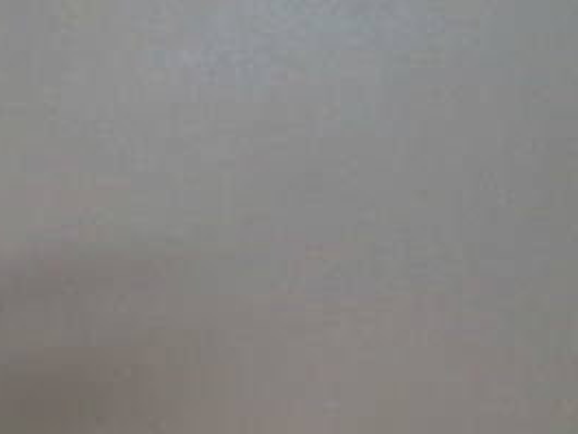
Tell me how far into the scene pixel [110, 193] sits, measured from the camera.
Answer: Around 61.1 cm
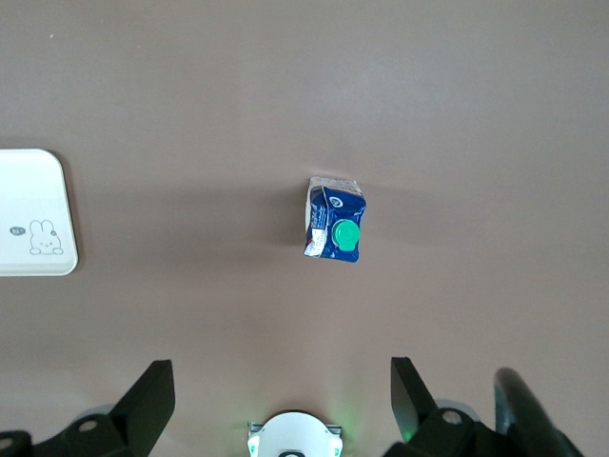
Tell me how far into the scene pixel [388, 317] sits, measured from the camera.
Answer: Around 67.2 cm
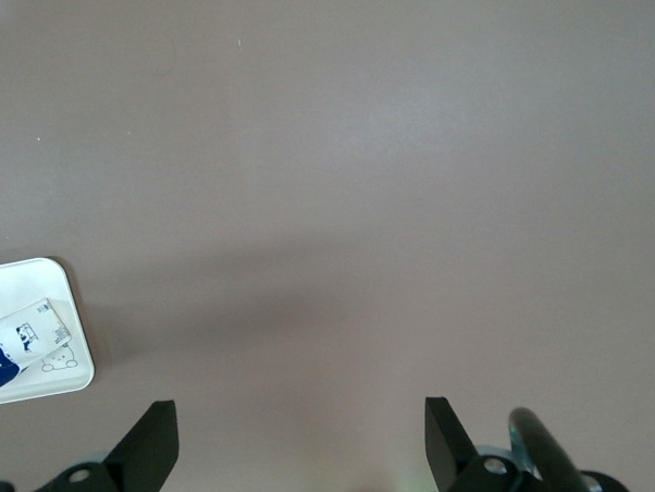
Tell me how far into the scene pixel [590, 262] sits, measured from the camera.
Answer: Around 62.6 cm
